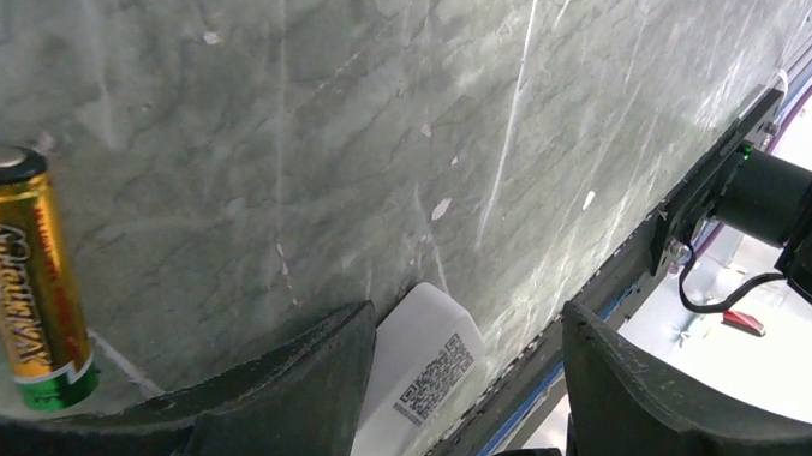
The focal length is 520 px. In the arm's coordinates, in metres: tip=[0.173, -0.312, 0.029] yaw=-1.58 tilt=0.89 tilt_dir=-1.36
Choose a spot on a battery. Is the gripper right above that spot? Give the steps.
Battery: pixel (23, 264)
Spot straight below the gripper: (428, 288)
Gap right in the image ~ -0.075 m
Gap up in the image ~ 0.063 m
Image right, in the arm's axes = (cos(yaw), sin(yaw)) = (cos(-1.58), sin(-1.58)) = (-0.009, -1.000)
Image up, in the arm's axes = (-sin(yaw), cos(yaw)) = (1.000, -0.009)
Move = gap right * image right + gap up * image up = -0.075 * (-0.009, -1.000) + 0.063 * (1.000, -0.009) = (0.064, 0.074) m
Goal = tip + move = (0.173, -0.312) + (0.064, 0.074) = (0.237, -0.238) m
Distance to move = sqrt(0.064**2 + 0.074**2) = 0.098 m
Lined up (within 0.02 m)? 0.098 >= 0.02, so no
